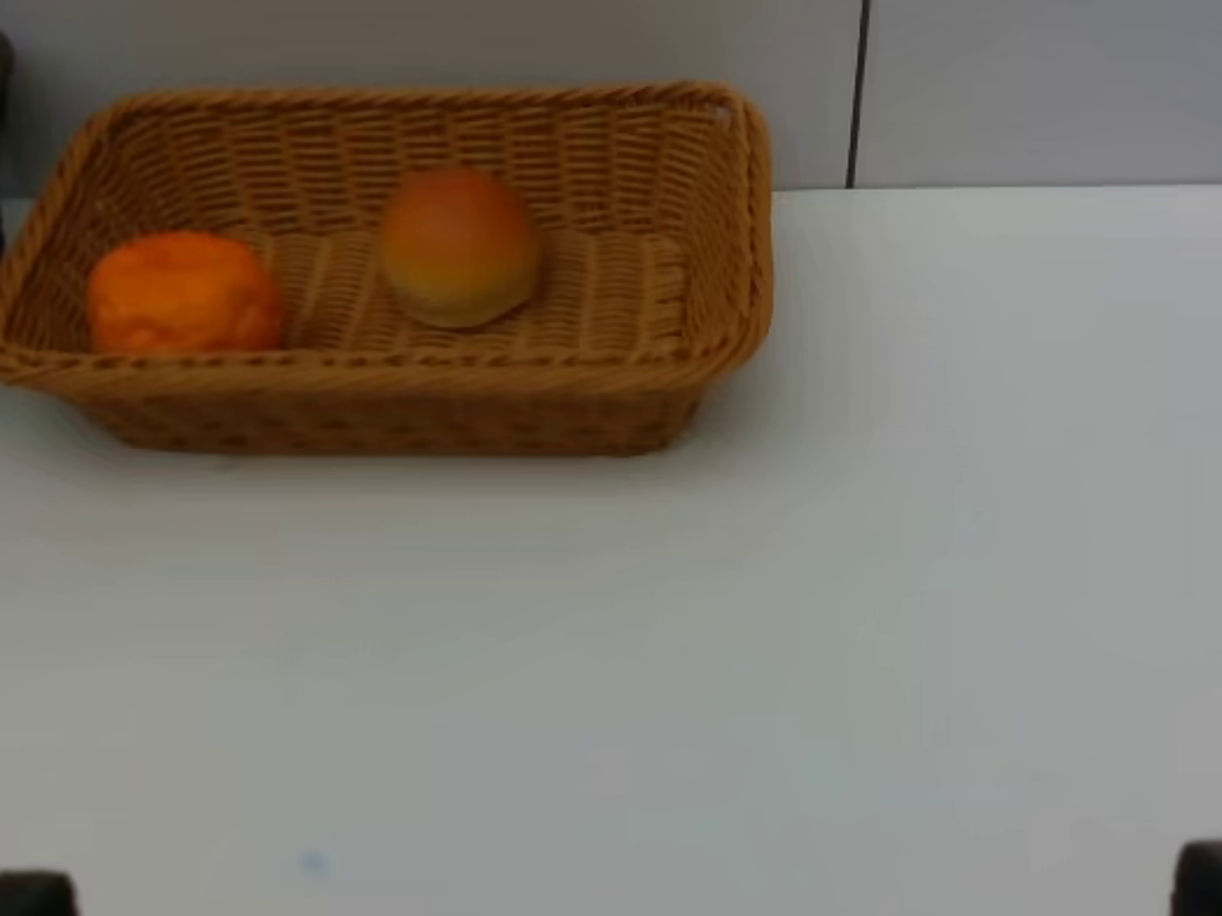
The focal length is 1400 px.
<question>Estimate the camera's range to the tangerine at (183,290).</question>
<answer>approximately 51.7 cm</answer>
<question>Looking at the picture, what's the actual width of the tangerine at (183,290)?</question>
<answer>approximately 6.8 cm</answer>
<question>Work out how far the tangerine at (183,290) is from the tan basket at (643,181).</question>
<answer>approximately 21.3 cm</answer>
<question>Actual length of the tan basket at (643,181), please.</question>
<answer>approximately 28.8 cm</answer>
